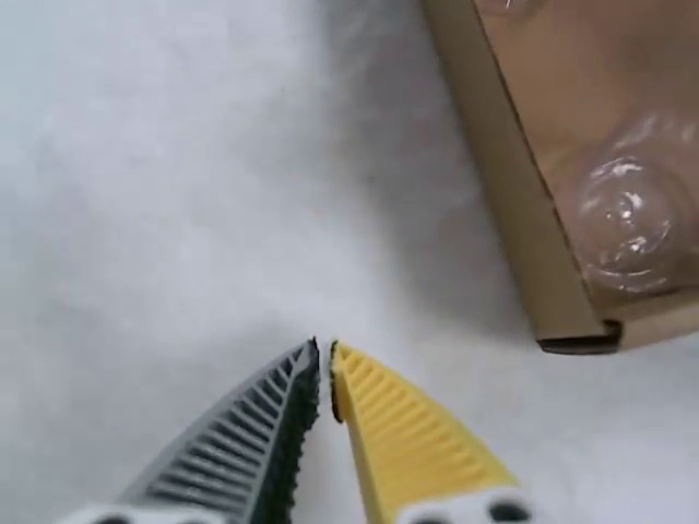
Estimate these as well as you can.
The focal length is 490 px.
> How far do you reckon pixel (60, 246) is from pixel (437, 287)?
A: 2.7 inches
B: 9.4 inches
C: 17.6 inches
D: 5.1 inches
D
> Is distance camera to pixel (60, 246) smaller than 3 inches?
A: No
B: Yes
A
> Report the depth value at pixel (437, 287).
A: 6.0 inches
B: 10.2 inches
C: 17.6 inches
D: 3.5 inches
A
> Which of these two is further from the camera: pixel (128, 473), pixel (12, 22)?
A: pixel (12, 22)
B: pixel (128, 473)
A
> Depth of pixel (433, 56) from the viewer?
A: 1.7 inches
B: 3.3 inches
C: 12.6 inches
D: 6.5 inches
D
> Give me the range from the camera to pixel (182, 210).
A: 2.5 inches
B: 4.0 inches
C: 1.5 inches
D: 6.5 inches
D
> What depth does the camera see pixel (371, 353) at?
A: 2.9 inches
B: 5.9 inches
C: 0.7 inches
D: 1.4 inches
B
